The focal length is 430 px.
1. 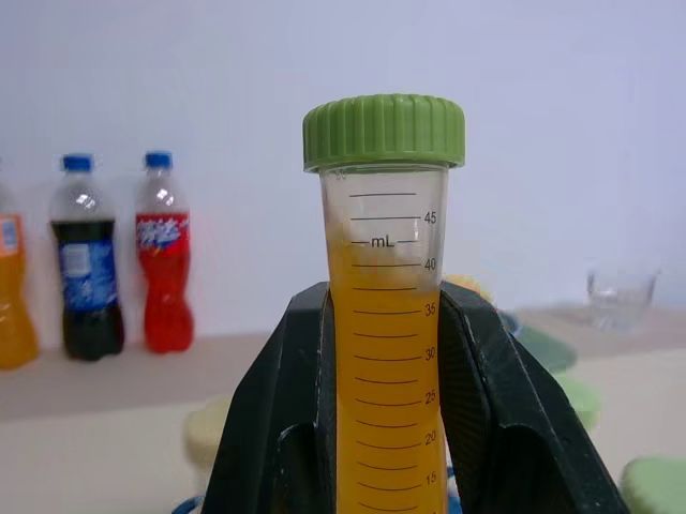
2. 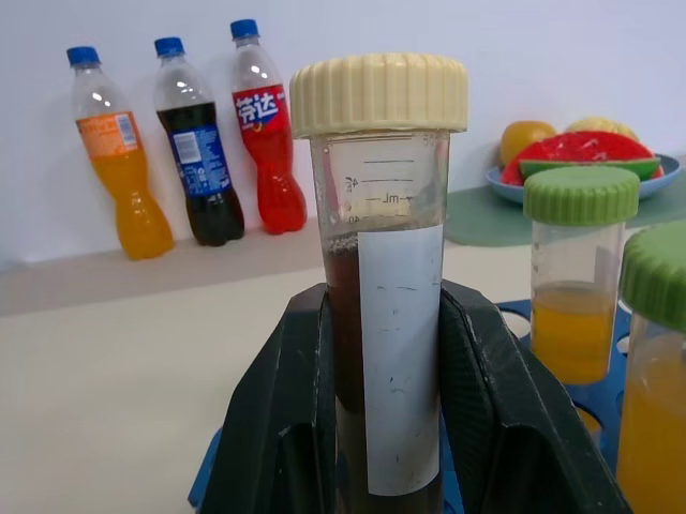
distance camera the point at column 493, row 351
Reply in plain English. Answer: Close to 68 mm.
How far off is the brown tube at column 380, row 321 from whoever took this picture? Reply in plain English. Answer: About 80 mm from the camera.
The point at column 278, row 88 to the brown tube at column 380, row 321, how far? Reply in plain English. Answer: Close to 479 mm.
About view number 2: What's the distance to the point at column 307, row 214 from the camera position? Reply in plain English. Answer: It's roughly 568 mm from the lens.
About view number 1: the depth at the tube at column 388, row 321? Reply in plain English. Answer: Approximately 85 mm.
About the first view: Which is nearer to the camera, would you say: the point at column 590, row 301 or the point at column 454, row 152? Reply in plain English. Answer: the point at column 454, row 152
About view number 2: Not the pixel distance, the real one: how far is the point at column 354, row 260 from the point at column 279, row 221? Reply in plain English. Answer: approx 474 mm
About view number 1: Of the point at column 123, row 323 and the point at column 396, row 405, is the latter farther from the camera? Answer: no
